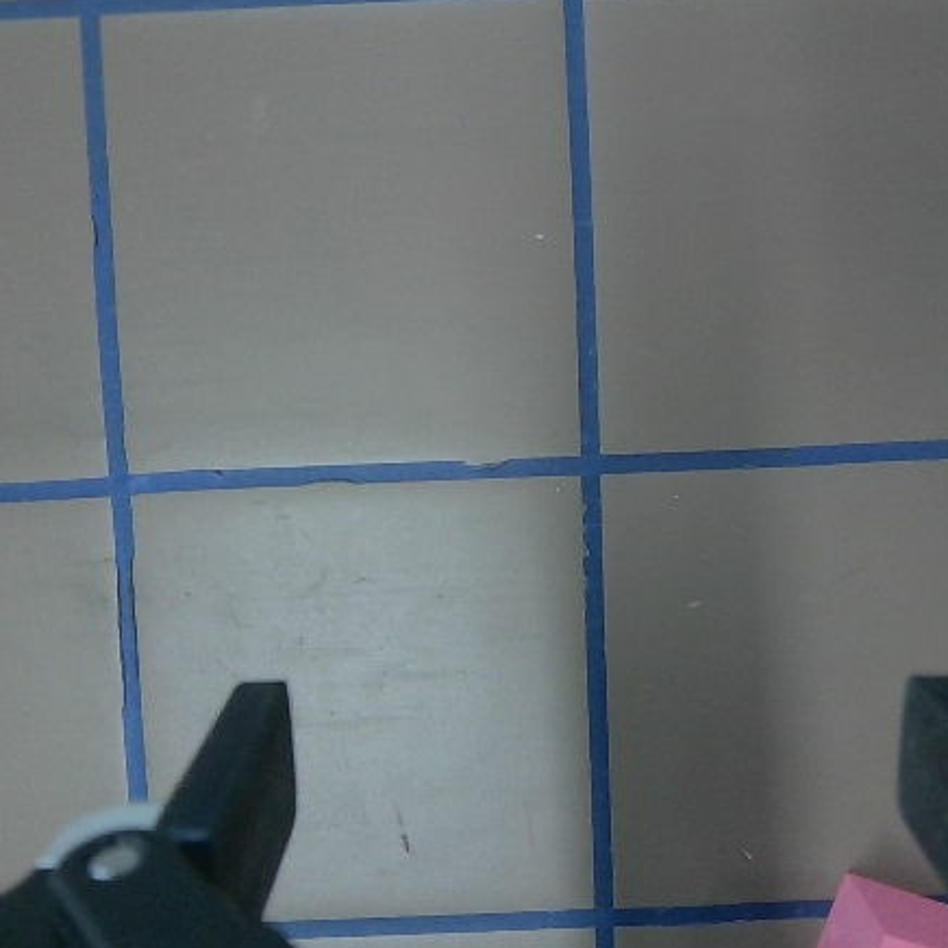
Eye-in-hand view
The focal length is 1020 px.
After giving the photo a quarter turn to the left, is the gripper above or below the blue tape grid seen at 762,457?
Answer: Below.
If this photo were turned upside down, which would then appear higher in it: the blue tape grid seen at 762,457 or the pink cube seen at 883,936?
Answer: The pink cube.
If this image were displayed normally, would the pink cube seen at 883,936 show up on the right or left half?
Answer: Right.
Taking image rows numbered from the bottom, is the row of the blue tape grid seen at 762,457 minus the row of the pink cube seen at 883,936 negative or positive?
Answer: Positive.
To centre the blue tape grid seen at 762,457 in view, should the wrist camera pan left or right?
Answer: Right.
